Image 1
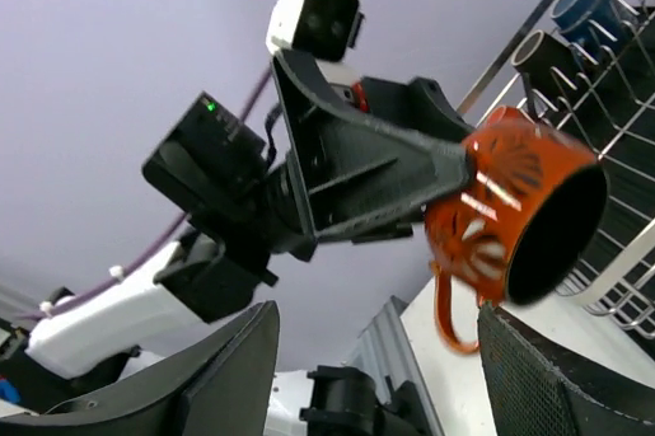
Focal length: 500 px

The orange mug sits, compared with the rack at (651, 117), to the left in the photo.
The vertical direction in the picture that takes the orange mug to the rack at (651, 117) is up.
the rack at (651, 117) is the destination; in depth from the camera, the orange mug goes farther
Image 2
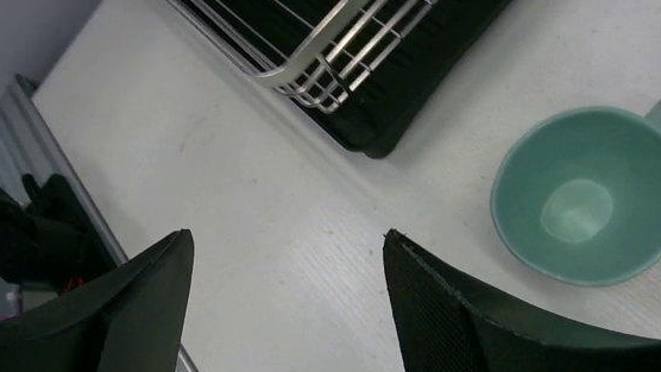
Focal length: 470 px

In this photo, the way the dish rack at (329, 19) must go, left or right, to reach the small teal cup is right.
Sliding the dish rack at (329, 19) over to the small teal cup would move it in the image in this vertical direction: down.
